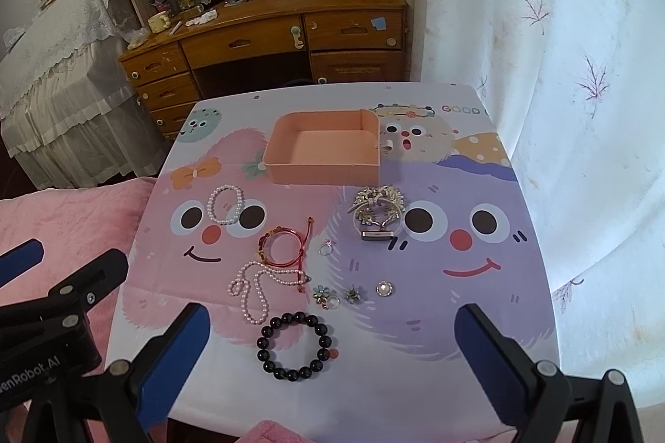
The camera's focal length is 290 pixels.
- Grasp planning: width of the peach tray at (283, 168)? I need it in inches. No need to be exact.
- roughly 7 in
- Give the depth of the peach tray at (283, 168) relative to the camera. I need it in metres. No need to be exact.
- roughly 0.43 m
